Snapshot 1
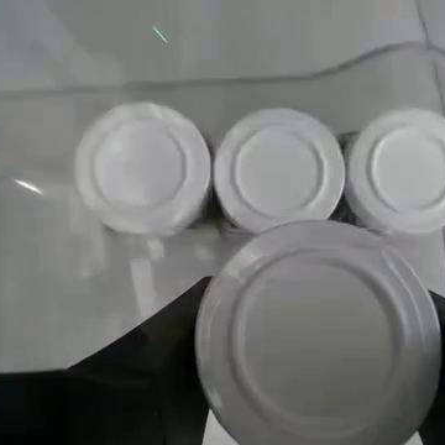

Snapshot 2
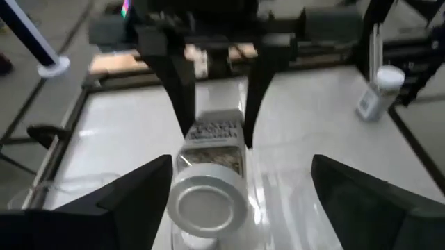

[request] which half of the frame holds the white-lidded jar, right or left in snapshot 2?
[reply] Right.
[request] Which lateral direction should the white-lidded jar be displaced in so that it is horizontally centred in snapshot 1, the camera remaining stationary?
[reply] Right.
